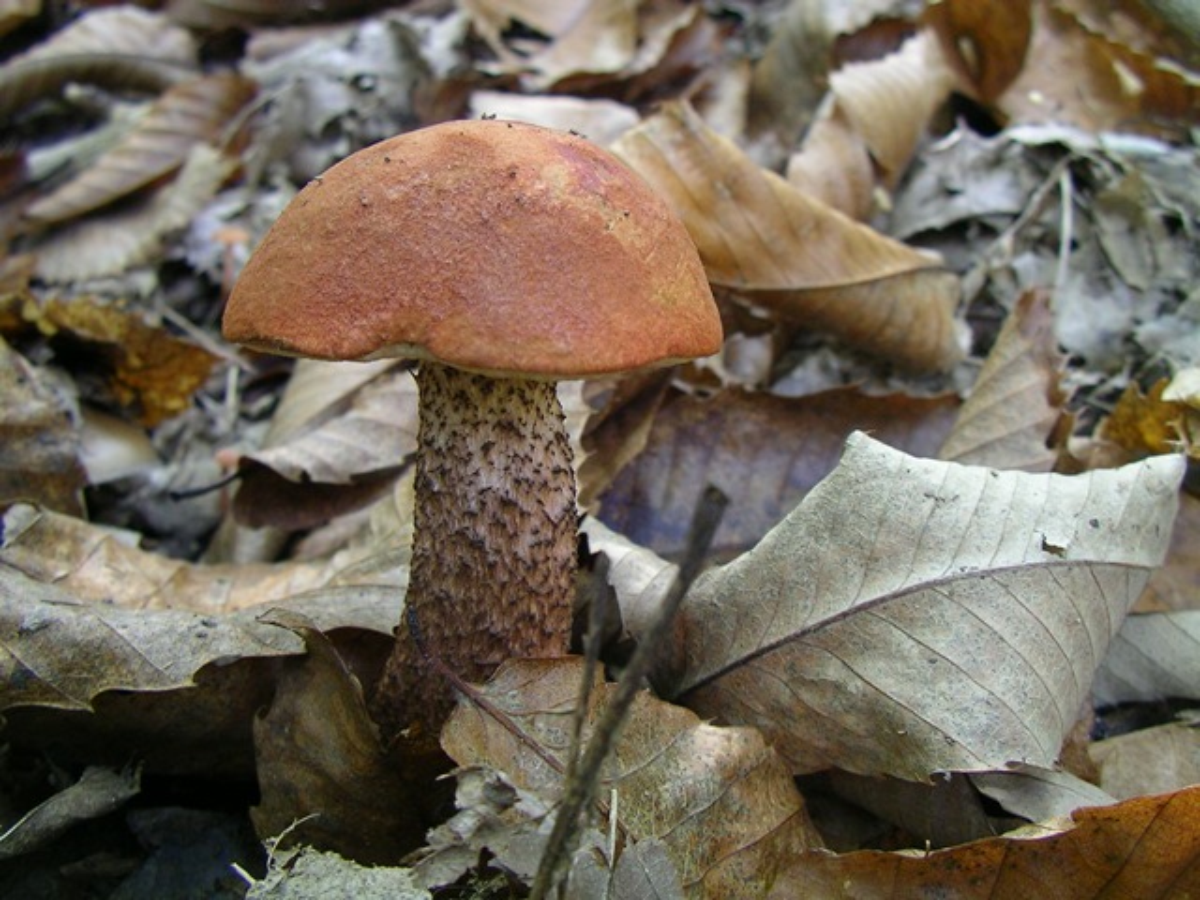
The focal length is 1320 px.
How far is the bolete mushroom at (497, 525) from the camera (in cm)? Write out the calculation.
Edge pixels: (364, 150), (567, 652)
Real span: about 9.9 cm
Apparent span = sqrt((567 - 364)^2 + (652 - 150)^2) = 541 px
Distance = focal length * real span / apparent span = 1320 * 9.9 / 541 = 24.2 cm
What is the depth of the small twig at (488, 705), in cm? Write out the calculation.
Edge pixels: (404, 614), (560, 774)
Real span: about 3.6 cm
Apparent span = sqrt((560 - 404)^2 + (774 - 614)^2) = 223 px
Distance = focal length * real span / apparent span = 1320 * 3.6 / 223 = 21.3 cm
